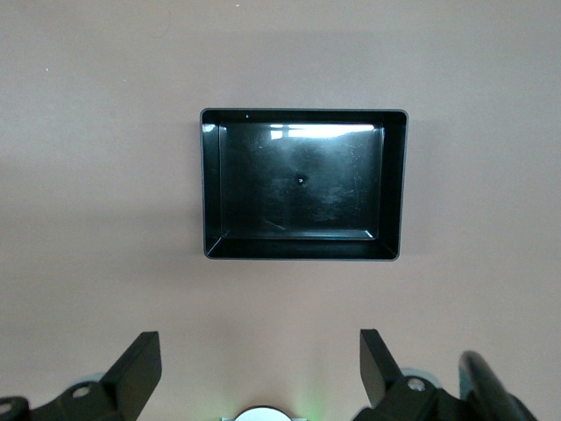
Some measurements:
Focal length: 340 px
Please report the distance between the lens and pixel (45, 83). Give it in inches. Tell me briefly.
The estimated depth of pixel (45, 83) from the camera is 24.1 in.
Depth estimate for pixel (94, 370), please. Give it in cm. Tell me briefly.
The camera sees pixel (94, 370) at a depth of 71.5 cm.
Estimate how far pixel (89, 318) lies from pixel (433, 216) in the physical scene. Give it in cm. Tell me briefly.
distance from pixel (433, 216) to pixel (89, 318) is roughly 71.7 cm
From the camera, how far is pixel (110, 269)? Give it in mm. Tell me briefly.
Pixel (110, 269) sits 674 mm from the camera.
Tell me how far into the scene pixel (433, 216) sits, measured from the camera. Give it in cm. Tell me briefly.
Measured from the camera, pixel (433, 216) is 64.1 cm away.
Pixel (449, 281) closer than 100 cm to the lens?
Yes
